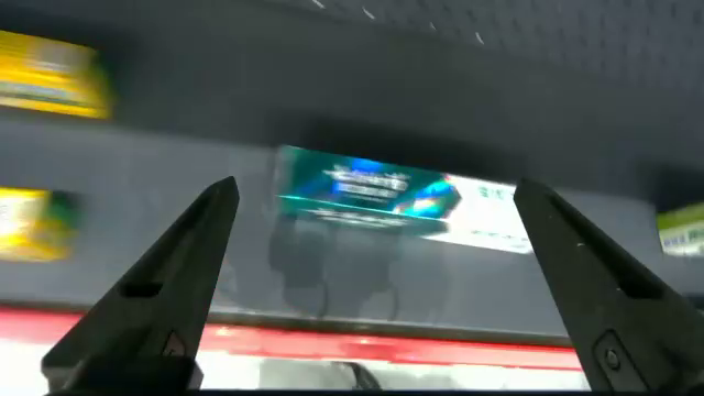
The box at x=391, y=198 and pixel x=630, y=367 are 7.5 inches apart.
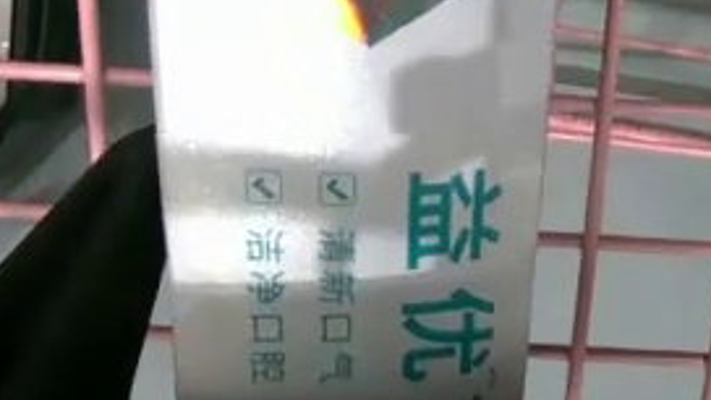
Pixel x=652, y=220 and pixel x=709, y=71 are 5.5 inches apart.
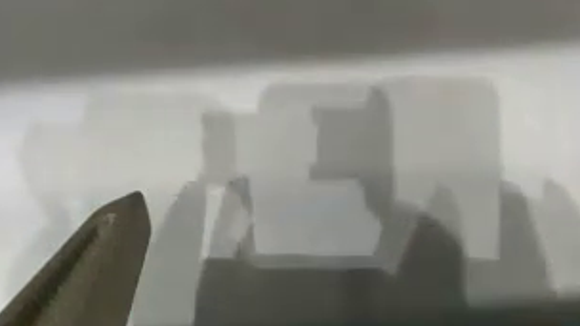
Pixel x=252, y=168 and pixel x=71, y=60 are 3.1 inches apart.
